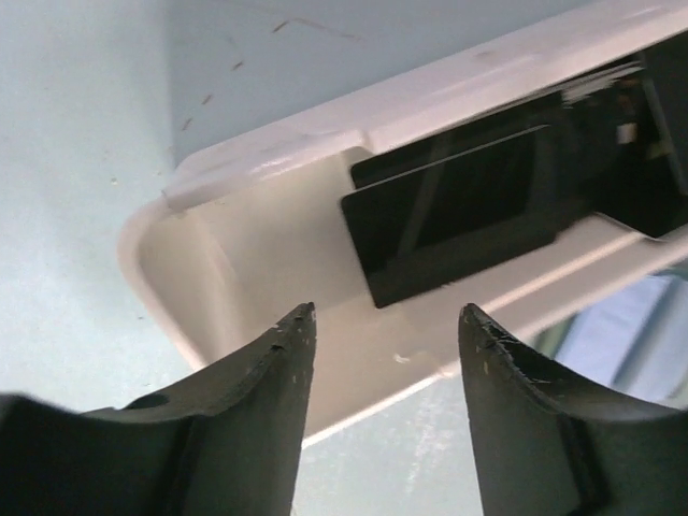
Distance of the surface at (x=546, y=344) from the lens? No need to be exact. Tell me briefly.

About 26 cm.

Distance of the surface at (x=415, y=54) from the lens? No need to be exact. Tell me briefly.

About 17 cm.

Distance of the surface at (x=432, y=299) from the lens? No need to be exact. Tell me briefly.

About 19 cm.

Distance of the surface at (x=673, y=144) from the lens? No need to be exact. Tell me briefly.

About 18 cm.

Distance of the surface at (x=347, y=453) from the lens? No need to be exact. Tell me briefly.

About 26 cm.

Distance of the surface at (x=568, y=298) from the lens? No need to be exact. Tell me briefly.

About 17 cm.

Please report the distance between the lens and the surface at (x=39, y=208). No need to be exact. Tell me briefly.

It's about 17 cm away.

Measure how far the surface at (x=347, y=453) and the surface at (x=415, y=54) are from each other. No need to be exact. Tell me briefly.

About 21 cm.

